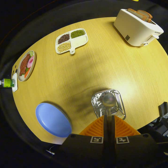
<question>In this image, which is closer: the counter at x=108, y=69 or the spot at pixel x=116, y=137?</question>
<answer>the spot at pixel x=116, y=137</answer>
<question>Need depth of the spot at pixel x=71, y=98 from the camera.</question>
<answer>304 mm</answer>
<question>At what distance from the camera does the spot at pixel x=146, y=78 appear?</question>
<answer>244 mm</answer>
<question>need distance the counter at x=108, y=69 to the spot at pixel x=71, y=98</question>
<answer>197 mm</answer>
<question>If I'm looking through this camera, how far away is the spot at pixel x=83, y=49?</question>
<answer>320 mm</answer>
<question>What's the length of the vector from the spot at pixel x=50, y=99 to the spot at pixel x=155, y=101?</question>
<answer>480 mm</answer>
